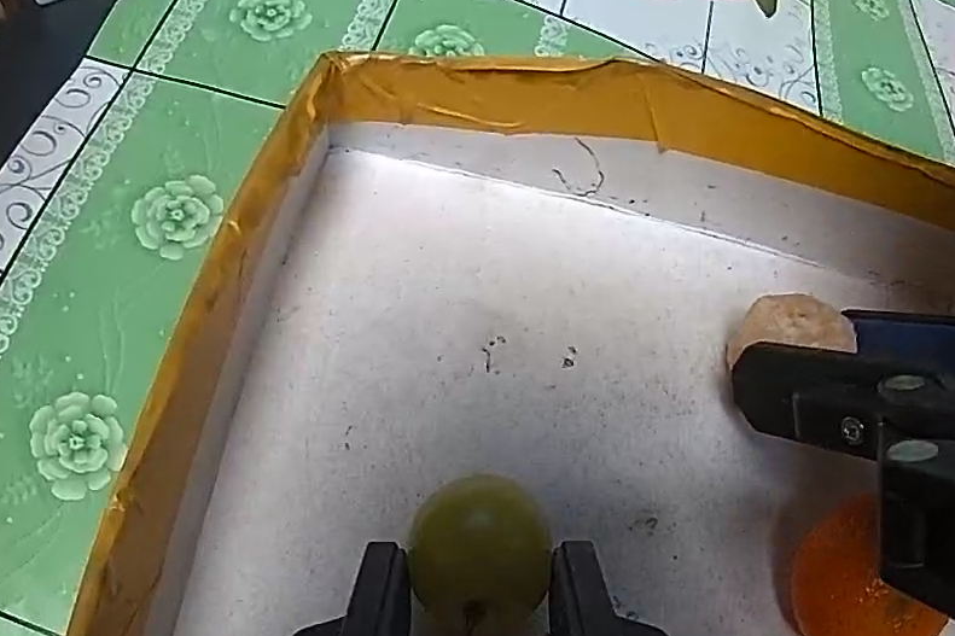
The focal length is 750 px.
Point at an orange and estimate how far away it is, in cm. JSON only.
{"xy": [851, 613], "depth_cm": 11.9}
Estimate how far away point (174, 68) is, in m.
0.175
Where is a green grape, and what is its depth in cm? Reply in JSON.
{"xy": [476, 548], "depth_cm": 11.9}
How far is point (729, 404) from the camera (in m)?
0.162
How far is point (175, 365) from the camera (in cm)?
11.4
